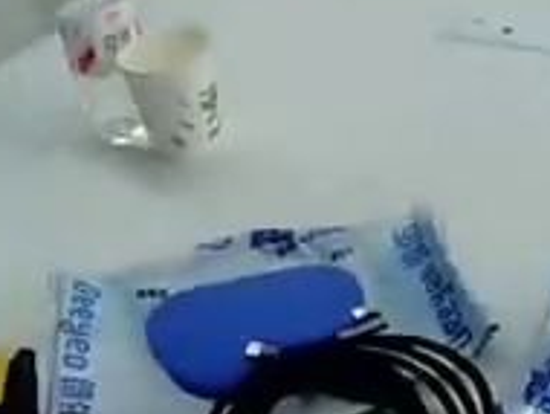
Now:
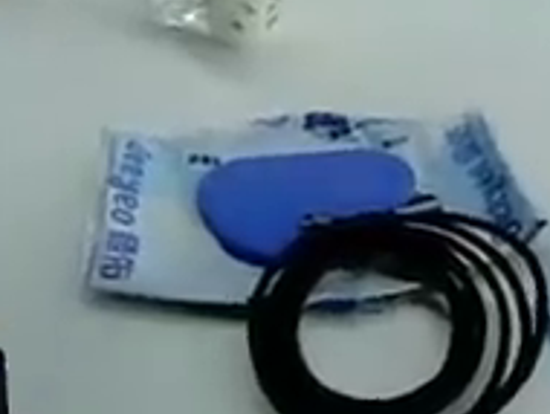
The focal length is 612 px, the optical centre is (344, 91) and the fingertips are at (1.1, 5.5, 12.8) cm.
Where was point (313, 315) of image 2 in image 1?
out of view
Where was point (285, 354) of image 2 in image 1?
out of view
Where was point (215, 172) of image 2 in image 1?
[162, 306]
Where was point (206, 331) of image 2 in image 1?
out of view
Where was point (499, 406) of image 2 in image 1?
out of view
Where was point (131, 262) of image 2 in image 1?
[87, 407]
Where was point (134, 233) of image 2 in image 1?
[88, 377]
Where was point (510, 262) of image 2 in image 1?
[458, 376]
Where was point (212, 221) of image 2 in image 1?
[163, 357]
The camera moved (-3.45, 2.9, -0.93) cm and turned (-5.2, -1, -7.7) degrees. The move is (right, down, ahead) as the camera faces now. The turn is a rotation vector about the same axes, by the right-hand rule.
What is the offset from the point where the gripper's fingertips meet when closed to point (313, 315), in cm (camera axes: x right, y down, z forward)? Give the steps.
In image 1: out of view, so can't triangulate
Depth ≈ 25.3 cm
Right of the camera ≈ -1.4 cm
Down from the camera ≈ 9.7 cm
Offset = (right, down, depth) - fingertips = (-1.4, 9.7, 25.3) - (1.1, 5.5, 12.8) = (-2.5, 4.2, 12.5) cm
Would the fingertips close on that exact spot? no
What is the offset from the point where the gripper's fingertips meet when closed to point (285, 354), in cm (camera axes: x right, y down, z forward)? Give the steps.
In image 1: out of view, so can't triangulate
Depth ≈ 22.2 cm
Right of the camera ≈ -2.3 cm
Down from the camera ≈ 10.3 cm
Offset = (right, down, depth) - fingertips = (-2.3, 10.3, 22.2) - (1.1, 5.5, 12.8) = (-3.4, 4.8, 9.4) cm
Would the fingertips close on that exact spot? no
